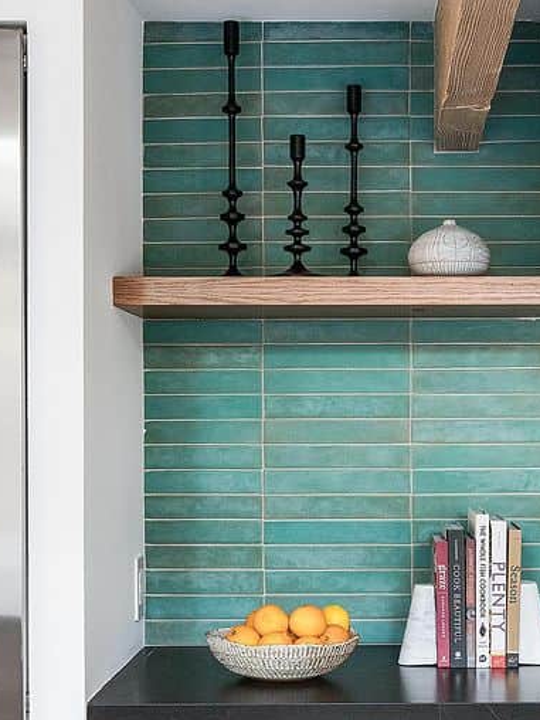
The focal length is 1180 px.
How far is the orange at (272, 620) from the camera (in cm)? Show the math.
Edge pixels: (251, 620), (288, 620)
Actual size ≈ 7.7 cm
Size in the image = 288 − 251 = 37 px
Distance from the camera = focal length × actual size / size in the image = 1180 × 7.7 / 37 = 245.6 cm
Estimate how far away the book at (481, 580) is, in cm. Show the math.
Edge pixels: (480, 512), (479, 669)
Actual size ≈ 34.3 cm
Size in the image = √((480 − 479)² + (669 − 512)²) = 157 px
Distance from the camera = focal length × actual size / size in the image = 1180 × 34.3 / 157 = 257.8 cm
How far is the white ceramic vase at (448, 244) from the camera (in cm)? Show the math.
Edge pixels: (407, 253), (490, 253)
Actual size ≈ 18.1 cm
Size in the image = 490 − 407 = 83 px
Distance from the camera = focal length × actual size / size in the image = 1180 × 18.1 / 83 = 257.3 cm
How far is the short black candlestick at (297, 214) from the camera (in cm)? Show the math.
Edge pixels: (297, 133), (297, 275)
Actual size ≈ 33.0 cm
Size in the image = 275 − 133 = 142 px
Distance from the camera = focal length × actual size / size in the image = 1180 × 33.0 / 142 = 274.2 cm
